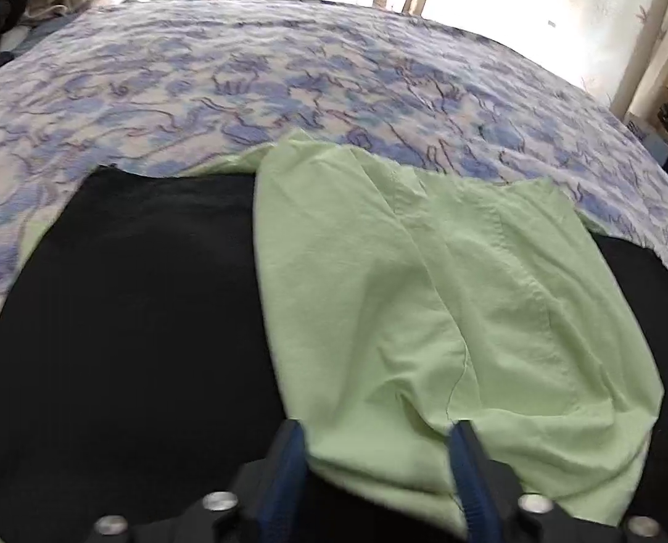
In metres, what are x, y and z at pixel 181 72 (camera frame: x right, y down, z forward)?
(-0.196, -0.259, 0.410)

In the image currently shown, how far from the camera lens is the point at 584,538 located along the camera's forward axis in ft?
0.171

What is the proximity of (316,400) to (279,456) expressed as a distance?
0.048m

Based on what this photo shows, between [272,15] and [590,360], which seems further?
[272,15]

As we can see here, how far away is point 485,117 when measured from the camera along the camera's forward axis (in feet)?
1.504

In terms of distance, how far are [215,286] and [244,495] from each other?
131 millimetres

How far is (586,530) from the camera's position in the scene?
2.14 inches

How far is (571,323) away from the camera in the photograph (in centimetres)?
19.8

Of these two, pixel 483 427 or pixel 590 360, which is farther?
pixel 590 360

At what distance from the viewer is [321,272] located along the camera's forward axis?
0.174 m

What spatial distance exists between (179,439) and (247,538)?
88 mm

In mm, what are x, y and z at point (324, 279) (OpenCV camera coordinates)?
(-4, 4, 172)

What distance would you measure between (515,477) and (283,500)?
2.30 inches

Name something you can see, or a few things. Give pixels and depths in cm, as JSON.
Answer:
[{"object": "blue floral cover", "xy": [313, 78], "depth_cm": 42.2}]

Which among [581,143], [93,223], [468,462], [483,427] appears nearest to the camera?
[468,462]

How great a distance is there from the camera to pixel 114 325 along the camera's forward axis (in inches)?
6.55

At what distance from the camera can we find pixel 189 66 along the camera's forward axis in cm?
42.3

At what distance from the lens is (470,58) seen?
0.700 m
